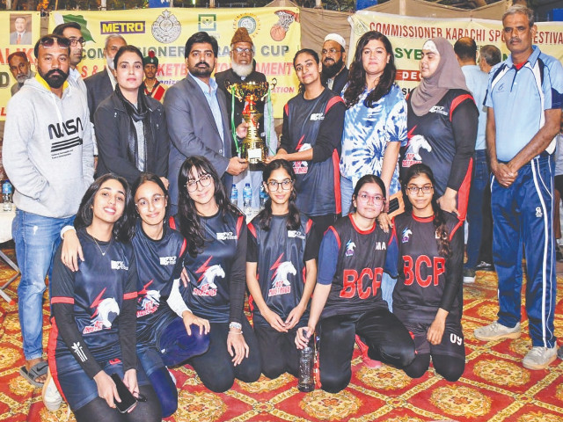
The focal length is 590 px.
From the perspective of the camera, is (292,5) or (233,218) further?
(292,5)

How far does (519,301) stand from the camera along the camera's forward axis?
4.09 m

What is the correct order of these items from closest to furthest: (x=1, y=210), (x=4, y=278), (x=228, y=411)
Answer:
(x=228, y=411) < (x=1, y=210) < (x=4, y=278)

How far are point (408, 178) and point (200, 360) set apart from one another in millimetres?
1695

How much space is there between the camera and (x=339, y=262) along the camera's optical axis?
3.70m

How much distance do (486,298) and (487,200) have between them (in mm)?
1314

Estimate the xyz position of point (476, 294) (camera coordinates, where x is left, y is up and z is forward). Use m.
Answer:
(-1.77, -0.76, 5.34)

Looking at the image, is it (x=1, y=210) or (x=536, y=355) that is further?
(x=1, y=210)

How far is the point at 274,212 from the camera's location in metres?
3.77

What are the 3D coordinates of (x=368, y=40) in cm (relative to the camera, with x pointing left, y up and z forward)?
(-56, 111, 380)

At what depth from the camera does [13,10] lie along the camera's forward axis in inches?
315

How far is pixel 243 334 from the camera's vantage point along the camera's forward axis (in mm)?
3650

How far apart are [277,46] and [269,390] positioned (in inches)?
206

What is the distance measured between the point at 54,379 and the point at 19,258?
0.87m

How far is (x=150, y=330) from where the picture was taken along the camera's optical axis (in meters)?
3.43

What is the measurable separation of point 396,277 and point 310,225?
0.67 meters

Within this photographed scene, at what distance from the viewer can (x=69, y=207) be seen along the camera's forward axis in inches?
137

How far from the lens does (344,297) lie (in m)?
3.74

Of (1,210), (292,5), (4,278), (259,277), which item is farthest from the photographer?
(292,5)

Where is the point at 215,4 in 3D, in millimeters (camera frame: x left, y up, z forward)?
(1014, 3191, 9086)

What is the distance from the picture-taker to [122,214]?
121 inches

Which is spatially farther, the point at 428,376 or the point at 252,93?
the point at 252,93

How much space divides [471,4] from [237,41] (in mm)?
6488
